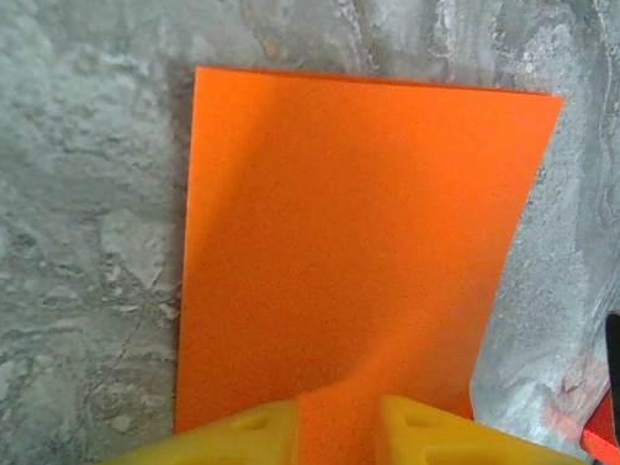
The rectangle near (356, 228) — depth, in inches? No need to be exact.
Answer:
I'd estimate 3 inches.
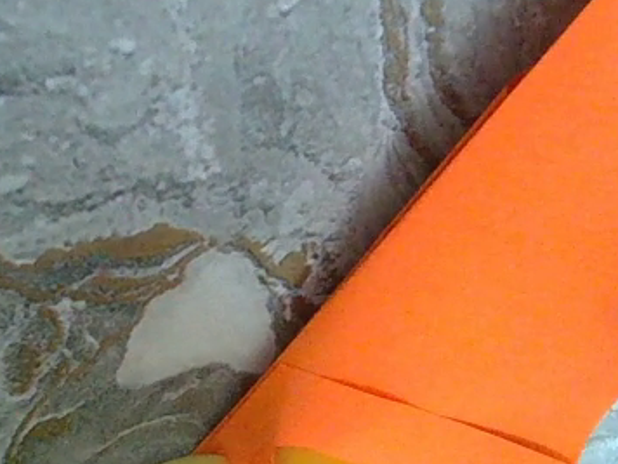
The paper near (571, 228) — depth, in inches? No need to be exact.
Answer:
I'd estimate 4 inches.
